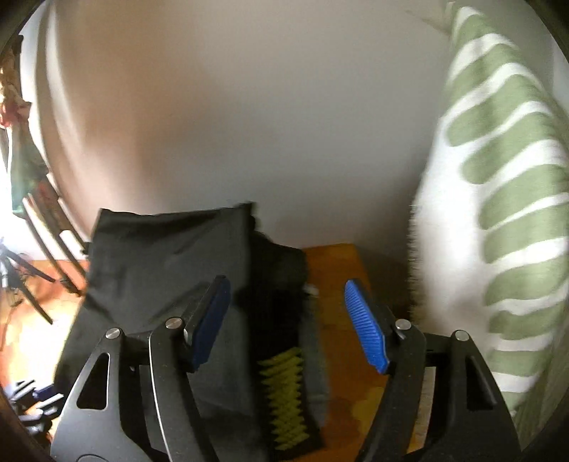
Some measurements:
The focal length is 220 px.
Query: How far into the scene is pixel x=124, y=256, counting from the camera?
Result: about 15.1 cm
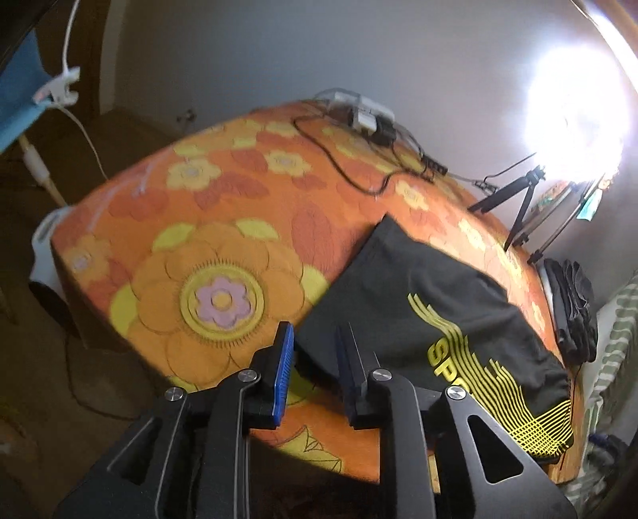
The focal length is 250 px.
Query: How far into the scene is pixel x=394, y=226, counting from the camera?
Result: about 25.8 cm
